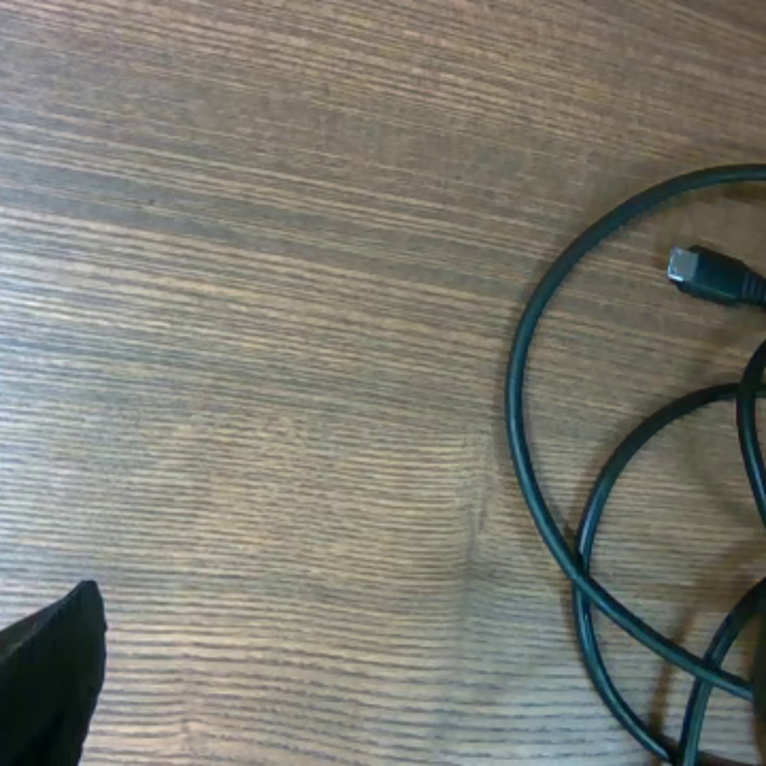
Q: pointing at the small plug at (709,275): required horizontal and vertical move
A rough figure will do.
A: 9 cm right and 1 cm up
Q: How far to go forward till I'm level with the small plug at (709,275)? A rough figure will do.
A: 16 cm
